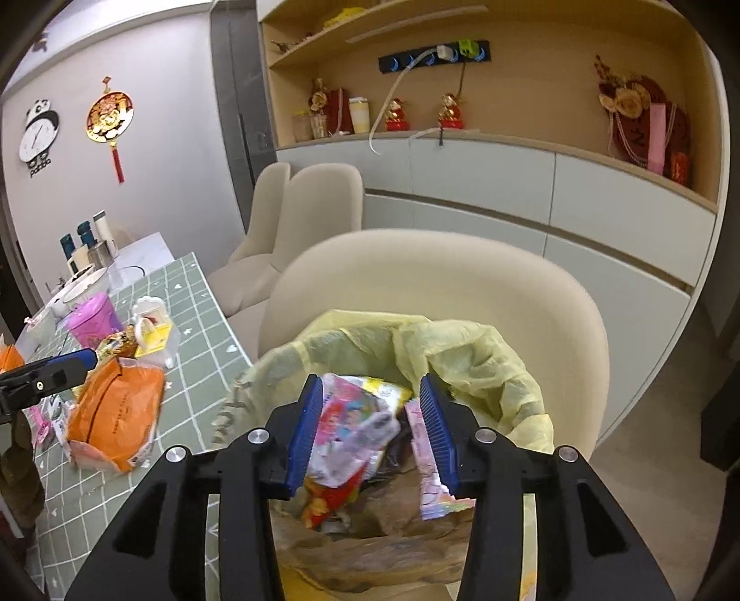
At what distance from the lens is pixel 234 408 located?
0.168 metres

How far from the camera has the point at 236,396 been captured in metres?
0.180

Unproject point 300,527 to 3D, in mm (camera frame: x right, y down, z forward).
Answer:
(-34, 104, 105)

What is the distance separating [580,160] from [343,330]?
59.5 cm

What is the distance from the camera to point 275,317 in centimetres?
29.6

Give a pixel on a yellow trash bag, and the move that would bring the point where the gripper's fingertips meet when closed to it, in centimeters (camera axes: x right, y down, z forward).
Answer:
[463, 356], offset (7.3, 0.0, 9.1)

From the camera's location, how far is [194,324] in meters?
0.370

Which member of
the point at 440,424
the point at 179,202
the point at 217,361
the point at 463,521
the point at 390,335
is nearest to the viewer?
the point at 440,424

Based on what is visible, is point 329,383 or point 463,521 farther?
point 329,383

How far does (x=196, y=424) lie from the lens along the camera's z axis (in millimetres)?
230

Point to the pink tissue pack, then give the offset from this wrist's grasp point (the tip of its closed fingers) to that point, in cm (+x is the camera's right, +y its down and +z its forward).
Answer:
[352,430], offset (-1.2, 3.4, 3.0)

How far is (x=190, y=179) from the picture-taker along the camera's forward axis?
1.599m

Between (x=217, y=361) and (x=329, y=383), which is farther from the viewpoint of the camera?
(x=217, y=361)

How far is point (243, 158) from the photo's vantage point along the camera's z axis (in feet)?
4.977

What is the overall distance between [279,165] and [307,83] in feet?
1.733

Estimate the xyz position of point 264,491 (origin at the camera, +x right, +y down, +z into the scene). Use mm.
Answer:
(-28, 47, 60)

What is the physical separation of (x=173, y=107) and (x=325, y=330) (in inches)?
86.03

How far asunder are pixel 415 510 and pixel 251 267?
1286 mm

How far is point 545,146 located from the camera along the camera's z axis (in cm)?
46.0

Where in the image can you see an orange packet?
(116,412)
